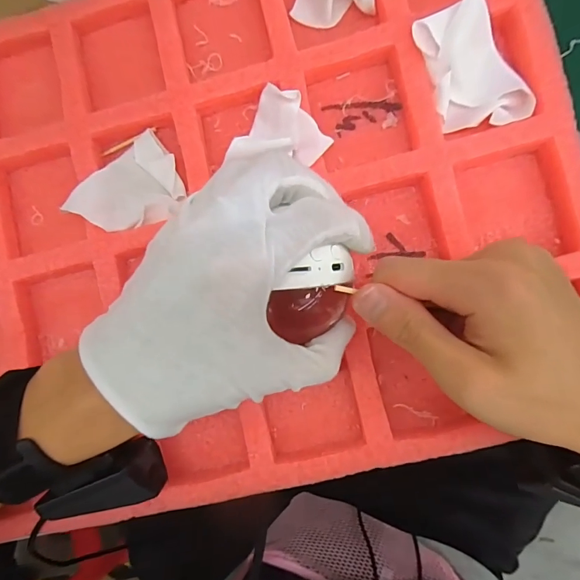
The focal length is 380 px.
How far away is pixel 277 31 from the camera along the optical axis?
242mm

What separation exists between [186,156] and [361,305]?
14.7cm

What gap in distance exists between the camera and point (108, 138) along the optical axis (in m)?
0.249

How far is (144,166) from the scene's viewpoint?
24.7 centimetres

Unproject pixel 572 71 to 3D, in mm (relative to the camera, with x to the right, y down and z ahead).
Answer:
(180, -139, 258)

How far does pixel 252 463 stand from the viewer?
0.218 m

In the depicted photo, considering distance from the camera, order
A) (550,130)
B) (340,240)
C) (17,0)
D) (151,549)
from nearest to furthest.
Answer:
(340,240)
(550,130)
(17,0)
(151,549)

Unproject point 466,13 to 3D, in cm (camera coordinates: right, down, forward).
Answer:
(9.8, -15.3, 22.5)

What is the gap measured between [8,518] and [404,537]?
358 millimetres

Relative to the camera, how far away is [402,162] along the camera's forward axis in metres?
0.228

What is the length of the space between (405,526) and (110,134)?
0.500 metres

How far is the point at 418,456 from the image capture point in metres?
0.212

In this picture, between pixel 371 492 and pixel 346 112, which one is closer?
pixel 346 112

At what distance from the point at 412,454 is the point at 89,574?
960mm

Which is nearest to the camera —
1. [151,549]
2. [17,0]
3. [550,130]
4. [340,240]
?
[340,240]

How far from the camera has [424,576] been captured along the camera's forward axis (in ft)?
1.225

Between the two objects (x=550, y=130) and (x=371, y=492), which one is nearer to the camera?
(x=550, y=130)

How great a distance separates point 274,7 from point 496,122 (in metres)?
0.150

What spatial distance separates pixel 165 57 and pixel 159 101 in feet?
0.092

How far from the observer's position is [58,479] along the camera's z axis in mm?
174

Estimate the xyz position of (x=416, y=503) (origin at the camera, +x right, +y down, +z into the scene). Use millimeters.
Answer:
(151, 259, 454)

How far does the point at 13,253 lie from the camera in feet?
0.795
